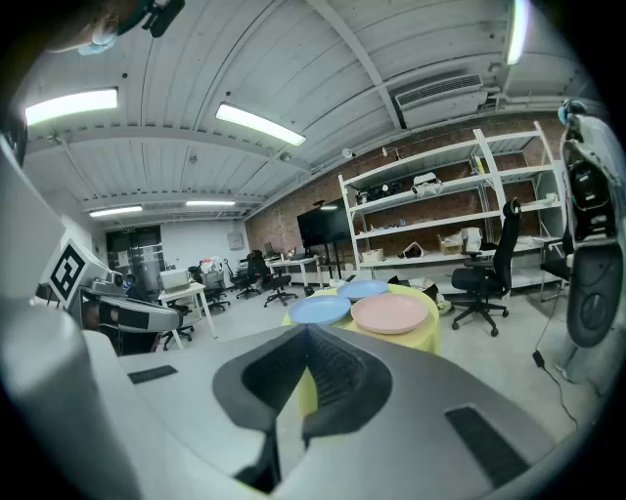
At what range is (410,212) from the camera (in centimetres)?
206.6

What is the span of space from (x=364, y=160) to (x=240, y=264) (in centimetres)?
509.2

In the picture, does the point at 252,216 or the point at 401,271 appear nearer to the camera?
the point at 401,271

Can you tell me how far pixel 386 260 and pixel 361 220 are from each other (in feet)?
3.161

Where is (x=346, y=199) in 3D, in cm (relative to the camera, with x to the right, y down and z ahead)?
(55.2, -77.9, 210.4)

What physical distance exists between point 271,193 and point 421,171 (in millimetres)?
3906

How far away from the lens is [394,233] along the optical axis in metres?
2.265

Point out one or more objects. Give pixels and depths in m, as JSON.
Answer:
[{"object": "tablecloth", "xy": [431, 335], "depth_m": 0.294}]

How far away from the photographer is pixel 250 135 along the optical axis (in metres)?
1.836

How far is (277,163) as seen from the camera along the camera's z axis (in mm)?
2716

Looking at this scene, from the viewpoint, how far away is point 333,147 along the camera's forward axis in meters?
2.552

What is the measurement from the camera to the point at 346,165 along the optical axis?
2.638m

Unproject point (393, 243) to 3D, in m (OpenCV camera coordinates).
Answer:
(1.415, -0.135, 2.294)

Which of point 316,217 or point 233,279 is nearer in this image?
point 316,217

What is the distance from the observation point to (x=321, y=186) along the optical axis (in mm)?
3086

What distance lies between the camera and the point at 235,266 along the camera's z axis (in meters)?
5.106

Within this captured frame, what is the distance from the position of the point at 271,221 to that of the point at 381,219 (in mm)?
3140

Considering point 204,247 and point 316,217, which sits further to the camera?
point 204,247
